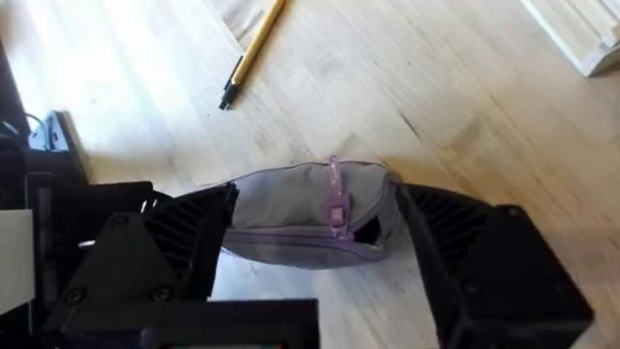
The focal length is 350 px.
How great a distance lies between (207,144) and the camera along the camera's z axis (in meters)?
0.41

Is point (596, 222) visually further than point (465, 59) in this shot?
No

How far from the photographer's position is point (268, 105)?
15.23 inches

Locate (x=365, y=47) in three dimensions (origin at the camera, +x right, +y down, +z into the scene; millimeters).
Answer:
(51, -120, 350)

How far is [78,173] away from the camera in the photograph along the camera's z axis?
0.49 metres

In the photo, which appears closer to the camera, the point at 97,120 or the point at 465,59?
the point at 465,59

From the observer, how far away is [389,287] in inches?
12.18

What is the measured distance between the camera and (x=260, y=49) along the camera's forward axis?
0.40 metres

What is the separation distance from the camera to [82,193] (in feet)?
0.87

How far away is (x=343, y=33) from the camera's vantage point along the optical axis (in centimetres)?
36.2

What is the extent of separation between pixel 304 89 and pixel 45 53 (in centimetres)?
49.4

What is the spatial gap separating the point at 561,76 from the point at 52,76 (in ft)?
2.23

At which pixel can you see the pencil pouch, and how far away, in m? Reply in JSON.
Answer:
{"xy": [309, 215], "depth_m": 0.258}

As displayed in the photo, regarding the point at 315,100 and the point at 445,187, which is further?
the point at 315,100

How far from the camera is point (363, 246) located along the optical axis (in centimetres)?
24.8

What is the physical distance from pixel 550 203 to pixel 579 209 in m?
0.02

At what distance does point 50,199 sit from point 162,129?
0.709 ft

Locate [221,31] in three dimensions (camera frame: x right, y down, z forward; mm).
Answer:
(-112, -168, 430)
